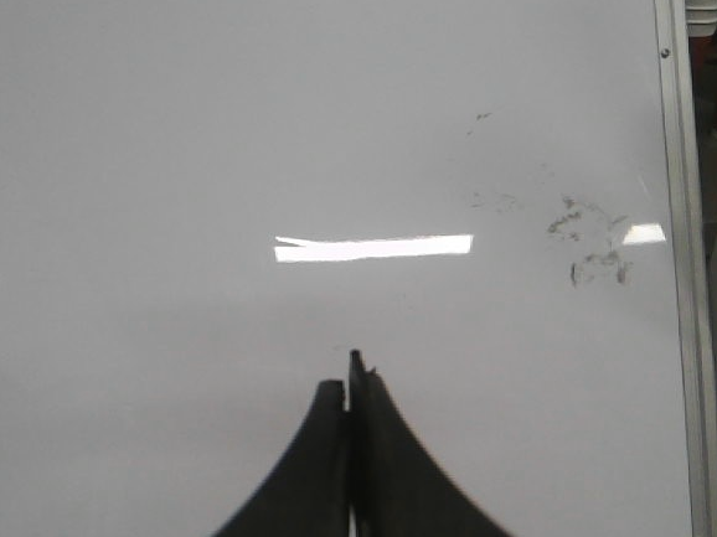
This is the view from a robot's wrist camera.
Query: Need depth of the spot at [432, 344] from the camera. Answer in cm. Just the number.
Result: 40.6
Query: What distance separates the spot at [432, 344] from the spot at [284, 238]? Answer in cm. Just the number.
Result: 12.0
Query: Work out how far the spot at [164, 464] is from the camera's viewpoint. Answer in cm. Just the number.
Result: 39.5
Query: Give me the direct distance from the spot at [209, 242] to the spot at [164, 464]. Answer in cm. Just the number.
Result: 14.6
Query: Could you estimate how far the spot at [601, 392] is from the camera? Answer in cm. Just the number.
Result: 41.1
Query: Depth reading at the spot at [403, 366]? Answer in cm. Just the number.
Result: 40.5
